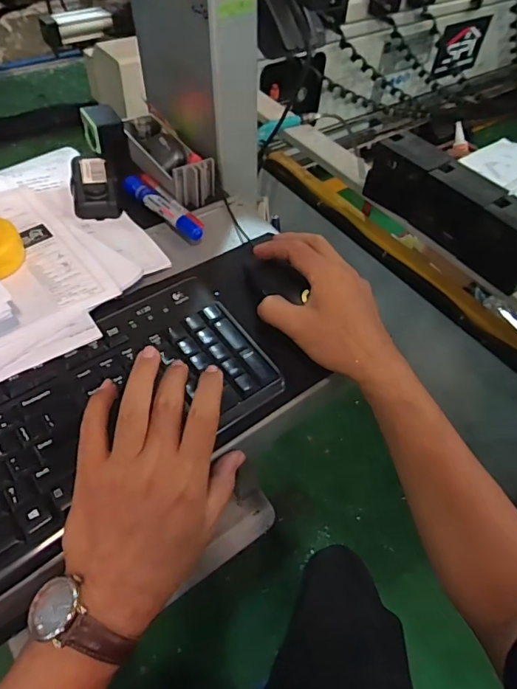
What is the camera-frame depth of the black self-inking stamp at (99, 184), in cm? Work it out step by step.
Edge pixels: (97, 155), (96, 220)
Physical size across the view ≈ 7.3 cm
Size in the image = √((97 − 96)² + (220 − 155)²) = 65 px
Focal length ≈ 480 px
Depth = focal length × physical size ÷ size in the image = 480 × 7.3 ÷ 65 = 53.9 cm
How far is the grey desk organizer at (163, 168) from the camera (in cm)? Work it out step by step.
Edge pixels: (123, 124), (216, 192)
Physical size across the view ≈ 14.0 cm
Size in the image = √((216 − 123)² + (192 − 124)²) = 115 px
Depth = focal length × physical size ÷ size in the image = 480 × 14.0 ÷ 115 = 58.4 cm
